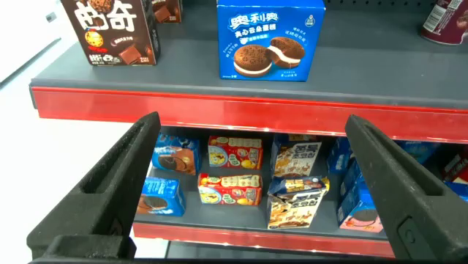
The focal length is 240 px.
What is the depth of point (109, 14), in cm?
26.0
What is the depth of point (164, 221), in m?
0.55
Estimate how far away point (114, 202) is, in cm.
7.9
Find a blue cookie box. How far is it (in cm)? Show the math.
Position in the image: (270, 40)
Opposite edges: (218, 40), (317, 40)
Span in pixels = 317 - 218 = 99 px
Actual span ~ 10.4 cm
Distance from the camera = focal length * actual span / span in pixels = 240 * 10.4 / 99 = 25.2 cm
